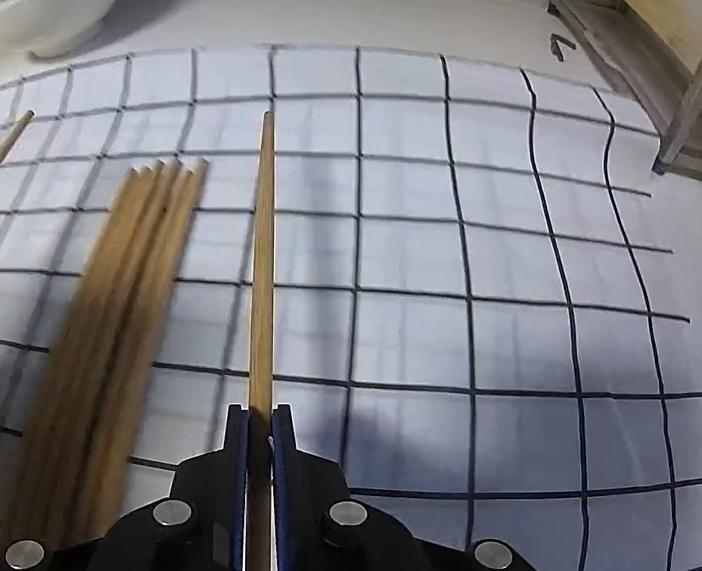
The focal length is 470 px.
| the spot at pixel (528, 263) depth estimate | 20 cm. |
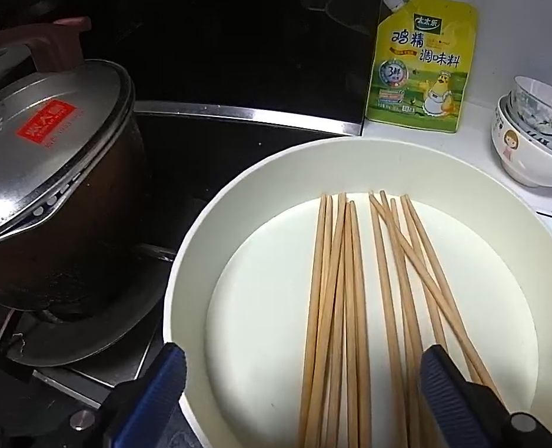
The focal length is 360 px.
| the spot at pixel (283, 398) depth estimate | 21 cm. |
